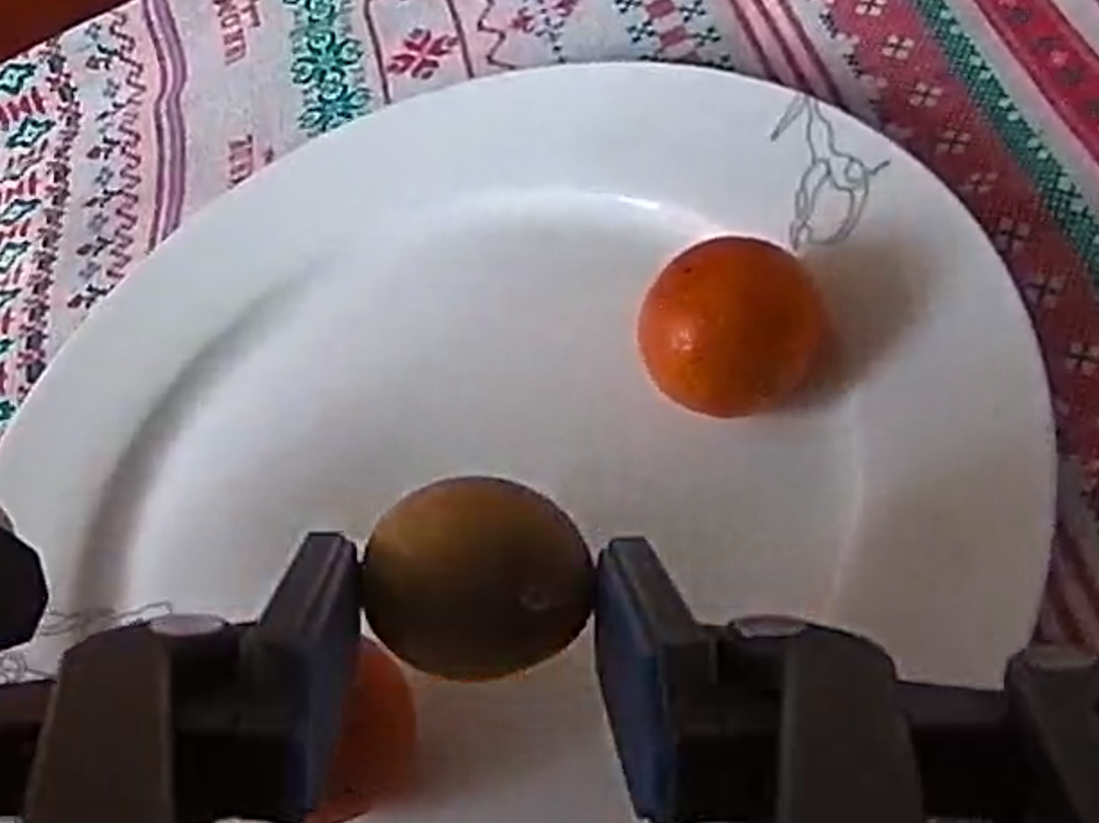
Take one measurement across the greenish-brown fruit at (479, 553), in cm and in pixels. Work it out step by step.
Real size: about 2.2 cm
Opposite edges: (479, 477), (479, 682)
Apparent size = 682 - 477 = 205 px
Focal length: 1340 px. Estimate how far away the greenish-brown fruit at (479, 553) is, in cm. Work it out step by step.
Depth = focal length * real size / apparent size = 1340 * 2.2 / 205 = 14.4 cm
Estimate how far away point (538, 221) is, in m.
0.261
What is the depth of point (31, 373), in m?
0.289
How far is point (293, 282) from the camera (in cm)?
27.4
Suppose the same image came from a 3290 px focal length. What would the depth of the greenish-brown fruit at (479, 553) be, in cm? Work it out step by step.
Depth = focal length * real size / apparent size = 3290 * 2.2 / 205 = 35.3 cm
